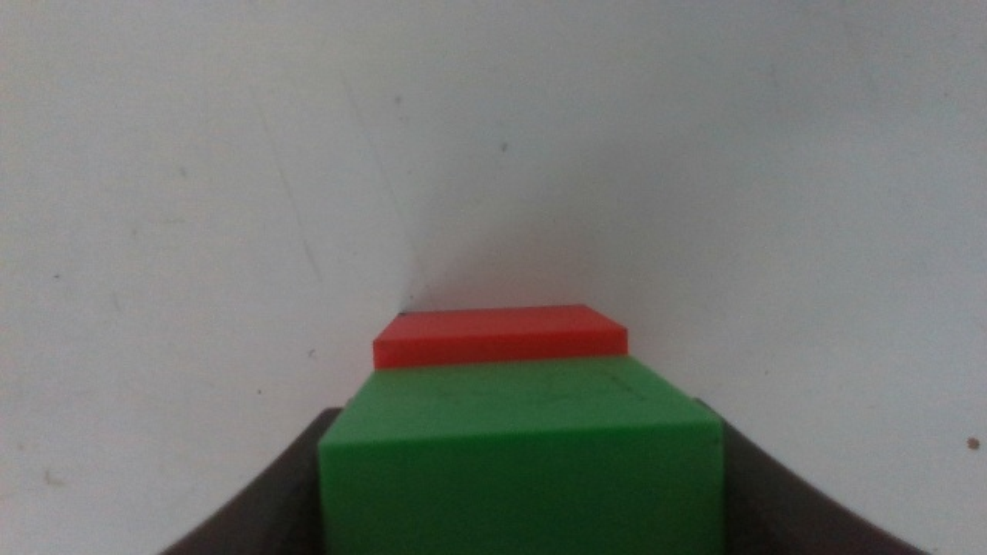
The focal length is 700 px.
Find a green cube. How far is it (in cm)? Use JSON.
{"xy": [525, 454], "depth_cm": 8.6}
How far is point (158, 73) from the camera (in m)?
0.17
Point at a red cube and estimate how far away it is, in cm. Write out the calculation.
Pixel: (501, 333)
Edges: (374, 342), (623, 327)
Size in pixels = √((623 − 374)² + (342 − 327)²) = 249 px
Real size ≈ 5.6 cm
Distance = focal length × real size / size in pixels = 700 × 5.6 / 249 = 15.7 cm
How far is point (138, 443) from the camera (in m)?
0.18
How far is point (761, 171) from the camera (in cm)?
17.8
